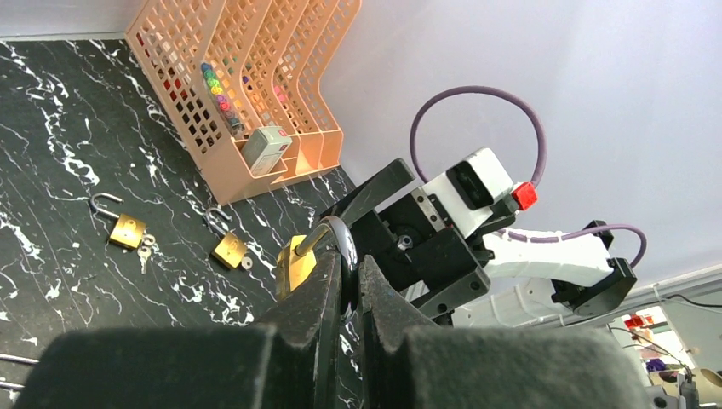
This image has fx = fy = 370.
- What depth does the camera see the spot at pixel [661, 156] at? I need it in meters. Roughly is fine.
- About 0.72 m
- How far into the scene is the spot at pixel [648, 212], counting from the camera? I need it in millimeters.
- About 773 mm
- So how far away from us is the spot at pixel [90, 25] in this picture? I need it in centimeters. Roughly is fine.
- About 53 cm
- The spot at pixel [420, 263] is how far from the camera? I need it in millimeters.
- About 321 mm
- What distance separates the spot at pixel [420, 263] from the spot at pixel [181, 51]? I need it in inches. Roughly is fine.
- About 19 in
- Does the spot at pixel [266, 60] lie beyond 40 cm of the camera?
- Yes
